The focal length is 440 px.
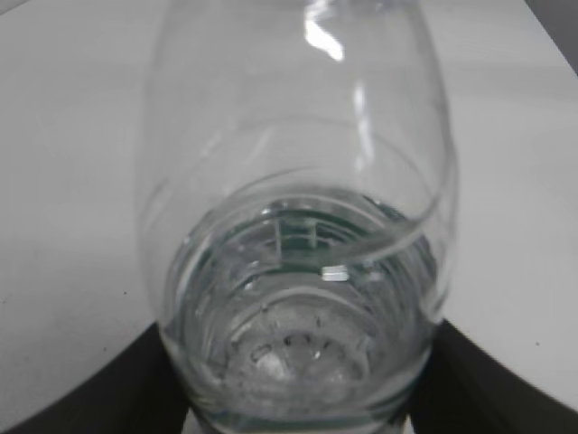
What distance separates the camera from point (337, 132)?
0.296m

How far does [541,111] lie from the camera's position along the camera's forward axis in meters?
0.310

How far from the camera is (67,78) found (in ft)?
1.226

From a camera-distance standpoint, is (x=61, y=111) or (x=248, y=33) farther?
(x=248, y=33)

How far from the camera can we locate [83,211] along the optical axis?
24.7cm

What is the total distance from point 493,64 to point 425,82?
2.77 inches

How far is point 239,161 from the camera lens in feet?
0.905

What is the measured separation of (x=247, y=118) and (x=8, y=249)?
0.164 meters

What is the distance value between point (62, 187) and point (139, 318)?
0.377 ft

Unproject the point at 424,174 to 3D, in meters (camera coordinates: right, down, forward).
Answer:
(0.079, -0.016, 0.259)

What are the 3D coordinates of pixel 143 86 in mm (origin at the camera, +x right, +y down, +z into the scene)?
(-117, -93, 358)

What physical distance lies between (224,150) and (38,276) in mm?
126

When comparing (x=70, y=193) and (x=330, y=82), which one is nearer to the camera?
(x=70, y=193)

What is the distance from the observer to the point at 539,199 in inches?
9.52

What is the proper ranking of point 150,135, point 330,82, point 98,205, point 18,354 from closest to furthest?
point 18,354 < point 98,205 < point 150,135 < point 330,82

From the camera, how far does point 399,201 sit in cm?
24.3

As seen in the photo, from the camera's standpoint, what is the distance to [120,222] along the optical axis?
0.238 meters

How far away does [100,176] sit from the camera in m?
0.269

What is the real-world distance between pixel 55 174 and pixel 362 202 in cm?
18.6

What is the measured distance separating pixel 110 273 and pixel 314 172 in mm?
124

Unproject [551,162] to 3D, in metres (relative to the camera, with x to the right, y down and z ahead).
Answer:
(0.156, -0.024, 0.266)

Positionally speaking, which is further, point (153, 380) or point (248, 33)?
point (248, 33)

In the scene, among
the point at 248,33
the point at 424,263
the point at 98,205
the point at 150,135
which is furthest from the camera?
the point at 248,33
